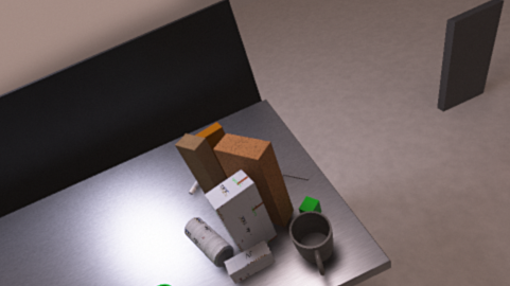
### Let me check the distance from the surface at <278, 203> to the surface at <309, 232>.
96 millimetres

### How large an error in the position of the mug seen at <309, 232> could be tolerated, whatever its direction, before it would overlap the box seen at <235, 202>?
47 millimetres

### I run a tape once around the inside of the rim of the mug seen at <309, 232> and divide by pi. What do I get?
75 millimetres

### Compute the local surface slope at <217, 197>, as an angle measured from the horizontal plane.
0 degrees

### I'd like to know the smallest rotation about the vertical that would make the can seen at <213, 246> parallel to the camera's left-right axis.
45 degrees

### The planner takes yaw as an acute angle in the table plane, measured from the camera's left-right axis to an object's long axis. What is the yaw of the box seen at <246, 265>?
23 degrees

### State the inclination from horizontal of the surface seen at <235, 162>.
90 degrees

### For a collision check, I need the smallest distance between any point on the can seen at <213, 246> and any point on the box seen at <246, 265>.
15 millimetres

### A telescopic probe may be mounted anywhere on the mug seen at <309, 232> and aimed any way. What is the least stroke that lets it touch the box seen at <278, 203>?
42 millimetres

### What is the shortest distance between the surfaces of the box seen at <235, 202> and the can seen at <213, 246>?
8 millimetres

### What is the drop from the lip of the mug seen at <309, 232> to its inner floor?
67 millimetres

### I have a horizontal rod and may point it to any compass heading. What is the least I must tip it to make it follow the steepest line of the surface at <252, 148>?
0 degrees

